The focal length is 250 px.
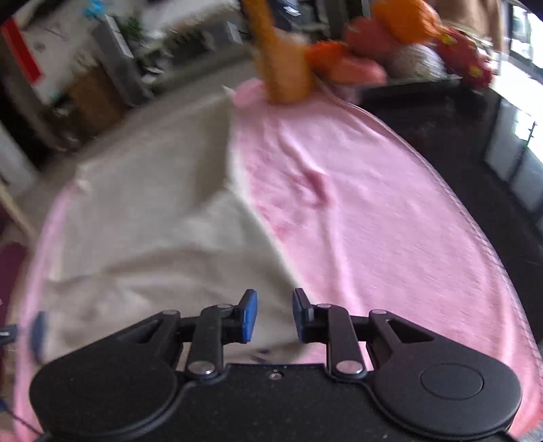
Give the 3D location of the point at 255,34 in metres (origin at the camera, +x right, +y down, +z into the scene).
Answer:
(-0.028, -0.278, 0.267)

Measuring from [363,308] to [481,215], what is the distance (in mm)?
153

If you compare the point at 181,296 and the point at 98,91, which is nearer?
the point at 181,296

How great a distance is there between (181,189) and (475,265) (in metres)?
0.331

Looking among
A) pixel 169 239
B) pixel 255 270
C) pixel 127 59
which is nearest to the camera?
pixel 255 270

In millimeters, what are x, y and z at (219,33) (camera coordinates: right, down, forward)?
(-443, -1576, 1470)

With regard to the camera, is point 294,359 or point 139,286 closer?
point 294,359

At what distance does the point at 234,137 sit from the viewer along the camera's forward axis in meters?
0.346

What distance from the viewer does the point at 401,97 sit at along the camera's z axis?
303 millimetres

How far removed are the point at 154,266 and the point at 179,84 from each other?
2242 millimetres

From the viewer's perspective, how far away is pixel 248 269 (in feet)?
0.674

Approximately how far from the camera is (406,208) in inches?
8.22

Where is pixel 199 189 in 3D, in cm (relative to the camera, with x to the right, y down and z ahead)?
(-9.3, -5.5, 29.3)

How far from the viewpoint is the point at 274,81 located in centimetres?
33.5

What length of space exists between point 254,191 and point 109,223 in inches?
8.96

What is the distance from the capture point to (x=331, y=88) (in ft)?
1.071

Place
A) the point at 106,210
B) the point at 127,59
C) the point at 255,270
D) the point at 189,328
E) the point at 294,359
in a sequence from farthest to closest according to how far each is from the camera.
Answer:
the point at 127,59 > the point at 106,210 > the point at 255,270 > the point at 294,359 > the point at 189,328

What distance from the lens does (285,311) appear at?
0.181 meters

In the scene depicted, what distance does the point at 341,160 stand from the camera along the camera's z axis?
0.263m

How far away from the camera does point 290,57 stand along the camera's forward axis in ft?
0.979

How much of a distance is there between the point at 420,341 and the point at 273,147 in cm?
28.3

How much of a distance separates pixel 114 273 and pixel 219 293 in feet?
0.457

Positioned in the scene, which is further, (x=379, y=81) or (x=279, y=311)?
(x=379, y=81)
